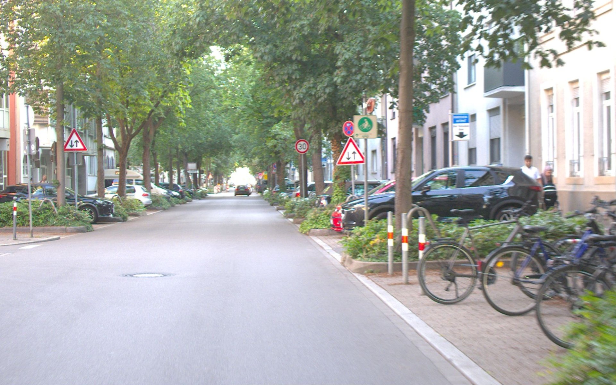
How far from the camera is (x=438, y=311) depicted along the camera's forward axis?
1232cm

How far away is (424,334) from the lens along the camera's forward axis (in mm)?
10682

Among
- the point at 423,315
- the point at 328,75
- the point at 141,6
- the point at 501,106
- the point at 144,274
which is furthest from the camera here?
the point at 501,106

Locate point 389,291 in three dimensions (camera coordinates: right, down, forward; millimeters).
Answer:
(1097, 1347, 14420)

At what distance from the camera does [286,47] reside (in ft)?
100

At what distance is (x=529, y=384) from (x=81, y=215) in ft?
90.1

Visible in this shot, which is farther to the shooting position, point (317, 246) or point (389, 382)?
point (317, 246)

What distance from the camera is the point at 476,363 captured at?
353 inches

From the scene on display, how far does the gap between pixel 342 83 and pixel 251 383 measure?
21853 mm

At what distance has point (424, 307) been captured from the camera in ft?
41.5

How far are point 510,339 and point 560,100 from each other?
70.7ft

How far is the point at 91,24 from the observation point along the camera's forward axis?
31.6 meters

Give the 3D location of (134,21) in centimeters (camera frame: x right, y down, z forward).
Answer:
(-551, -536, 3544)

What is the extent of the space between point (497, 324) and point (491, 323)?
6cm

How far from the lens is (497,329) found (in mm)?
10738

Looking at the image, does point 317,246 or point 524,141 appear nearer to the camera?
point 317,246

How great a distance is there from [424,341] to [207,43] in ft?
68.8

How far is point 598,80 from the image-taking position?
2673 centimetres

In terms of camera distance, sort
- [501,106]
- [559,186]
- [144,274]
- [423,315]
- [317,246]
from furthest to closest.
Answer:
1. [501,106]
2. [559,186]
3. [317,246]
4. [144,274]
5. [423,315]

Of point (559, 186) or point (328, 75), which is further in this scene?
point (328, 75)

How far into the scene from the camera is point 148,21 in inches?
1323

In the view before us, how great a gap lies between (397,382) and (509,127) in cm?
2816

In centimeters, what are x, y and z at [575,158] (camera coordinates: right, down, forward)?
(705, -79, 2879)
